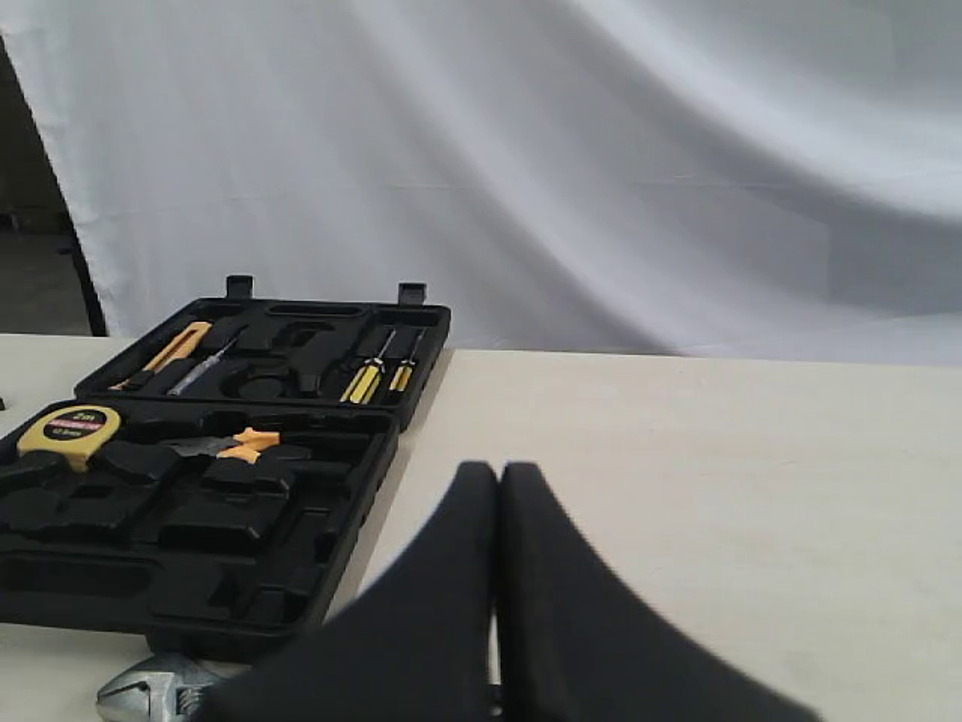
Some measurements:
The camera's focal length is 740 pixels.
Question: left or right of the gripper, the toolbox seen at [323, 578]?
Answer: left

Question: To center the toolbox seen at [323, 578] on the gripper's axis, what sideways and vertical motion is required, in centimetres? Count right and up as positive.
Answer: [-8.3, -19.3]

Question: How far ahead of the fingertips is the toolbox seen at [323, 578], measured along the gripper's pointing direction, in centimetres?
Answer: 23.1

